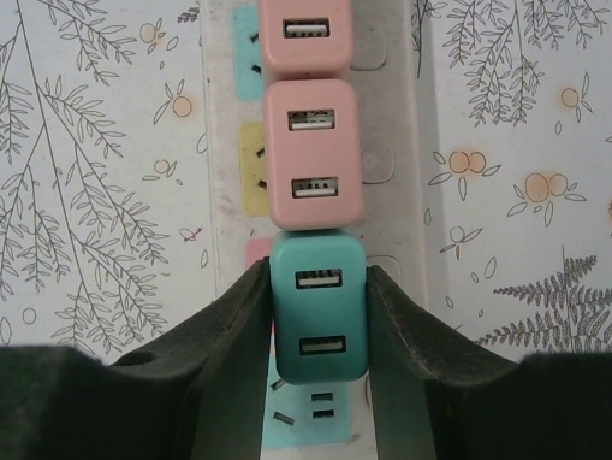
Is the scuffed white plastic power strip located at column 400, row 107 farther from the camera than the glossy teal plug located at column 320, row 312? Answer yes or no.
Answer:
yes
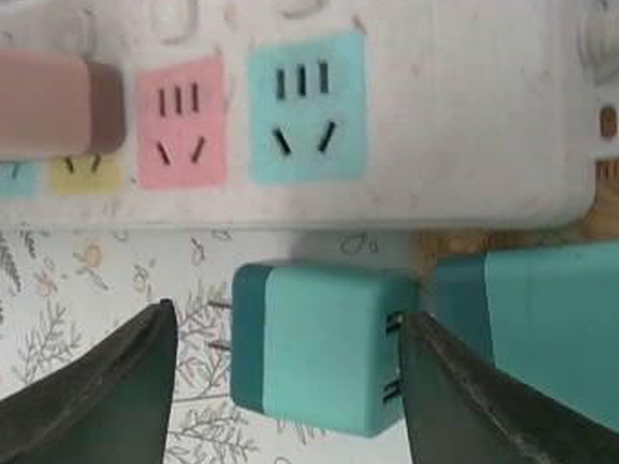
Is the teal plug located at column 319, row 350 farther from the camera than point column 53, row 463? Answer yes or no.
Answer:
yes
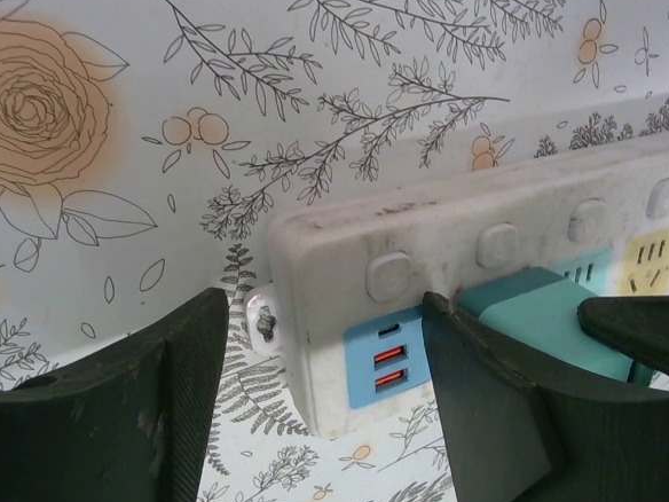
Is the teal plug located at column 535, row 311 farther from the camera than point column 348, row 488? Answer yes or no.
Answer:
no
